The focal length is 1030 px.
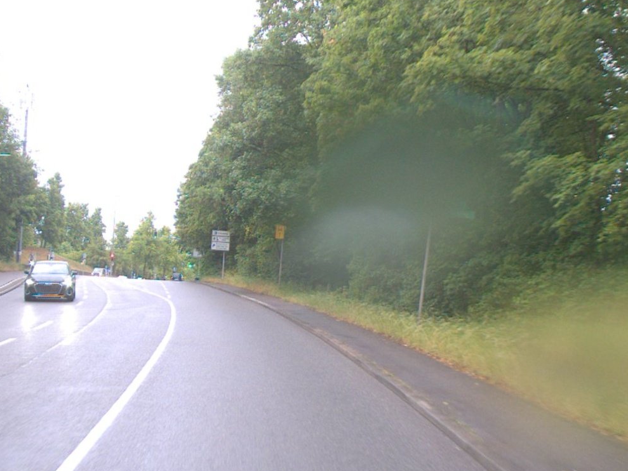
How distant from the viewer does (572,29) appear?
1797 centimetres

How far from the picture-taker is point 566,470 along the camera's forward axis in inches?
291

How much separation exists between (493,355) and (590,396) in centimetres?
362

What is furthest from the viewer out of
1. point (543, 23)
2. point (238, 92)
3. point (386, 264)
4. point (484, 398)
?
point (238, 92)

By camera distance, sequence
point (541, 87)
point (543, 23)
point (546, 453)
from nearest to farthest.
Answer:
1. point (546, 453)
2. point (543, 23)
3. point (541, 87)

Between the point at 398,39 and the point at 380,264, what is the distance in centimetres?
1028

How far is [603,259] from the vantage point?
898 inches

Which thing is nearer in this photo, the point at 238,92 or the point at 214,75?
the point at 238,92

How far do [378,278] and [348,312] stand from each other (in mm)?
5042

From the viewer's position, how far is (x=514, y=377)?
41.6 ft

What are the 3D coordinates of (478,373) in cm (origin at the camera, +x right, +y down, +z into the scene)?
(229, 183, 1426)

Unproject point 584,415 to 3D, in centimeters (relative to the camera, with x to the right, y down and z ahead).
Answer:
(267, 170, 1014)

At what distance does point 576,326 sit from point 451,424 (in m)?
9.69

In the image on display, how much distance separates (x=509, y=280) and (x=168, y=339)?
782 centimetres

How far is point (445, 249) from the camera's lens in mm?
25432

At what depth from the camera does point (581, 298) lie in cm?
2140

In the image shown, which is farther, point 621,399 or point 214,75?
point 214,75

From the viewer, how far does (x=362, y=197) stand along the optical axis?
90.0 feet

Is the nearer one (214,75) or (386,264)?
(386,264)

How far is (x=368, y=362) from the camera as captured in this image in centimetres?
1558

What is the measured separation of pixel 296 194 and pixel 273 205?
1.59 meters

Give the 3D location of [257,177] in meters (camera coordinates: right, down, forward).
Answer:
(-2.75, -2.68, 49.78)

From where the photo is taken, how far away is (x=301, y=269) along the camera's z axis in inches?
2025
